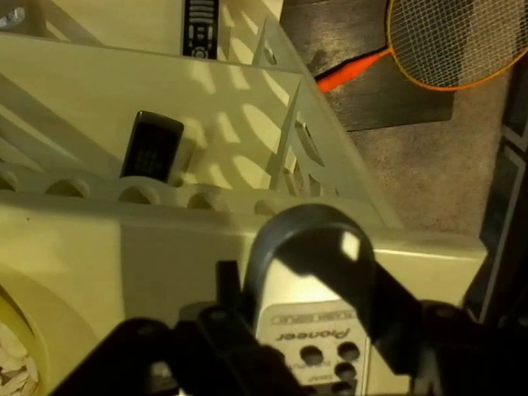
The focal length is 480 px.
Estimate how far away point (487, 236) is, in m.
1.647
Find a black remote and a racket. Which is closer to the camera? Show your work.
Black remote: pixel (158, 130), depth ~ 53.0 cm
Racket: pixel (459, 37), depth ~ 90.4 cm
Depths: 53.0 < 90.4
Closer to the camera: black remote
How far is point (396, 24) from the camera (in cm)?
87.8
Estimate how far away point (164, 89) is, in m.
0.523
